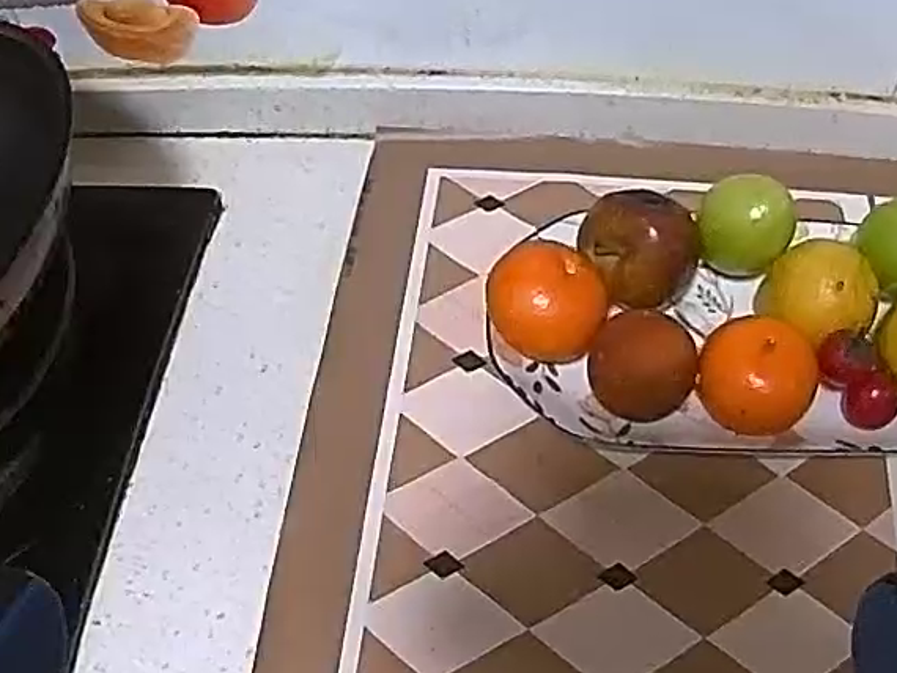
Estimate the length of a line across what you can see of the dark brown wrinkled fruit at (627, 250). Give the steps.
Physical size ≈ 6.6 cm
Edge pixels: (578, 250), (699, 250)
Size in pixels = 699 − 578 = 121 px
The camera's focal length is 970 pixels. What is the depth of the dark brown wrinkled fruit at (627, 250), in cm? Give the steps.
Depth = focal length × physical size ÷ size in pixels = 970 × 6.6 ÷ 121 = 52.9 cm
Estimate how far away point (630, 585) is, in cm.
44.5
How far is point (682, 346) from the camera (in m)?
0.47
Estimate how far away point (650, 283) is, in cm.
50.4
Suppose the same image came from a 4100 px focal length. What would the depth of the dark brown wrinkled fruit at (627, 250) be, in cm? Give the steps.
Depth = focal length × physical size ÷ size in pixels = 4100 × 6.6 ÷ 121 = 223.6 cm
